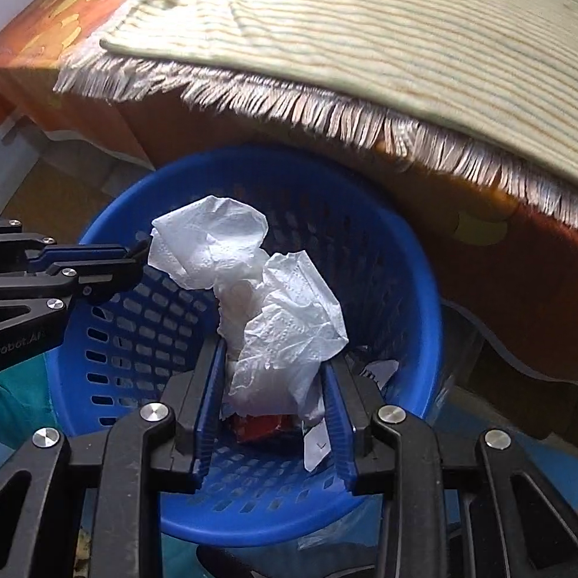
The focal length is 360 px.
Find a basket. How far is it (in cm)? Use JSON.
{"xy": [122, 349], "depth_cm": 28.5}
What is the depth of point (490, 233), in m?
0.161
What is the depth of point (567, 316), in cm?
16.6
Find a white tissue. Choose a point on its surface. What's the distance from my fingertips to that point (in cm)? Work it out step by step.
Where the fingertips would meet: pixel (267, 349), depth: about 12.9 cm
White tissue: pixel (282, 325), depth: about 10.9 cm
Ahead = object depth - fingertip depth = 10.9 - 12.9 = -2.0 cm
Right of the fingertips: about 0.5 cm
Down from the fingertips: about -1.4 cm
Distance = sqrt(ahead^2 + right^2 + down^2) = sqrt((-2.0)^2 + 0.5^2 + (-1.4)^2) = 2.5 cm
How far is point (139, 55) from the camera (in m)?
0.232
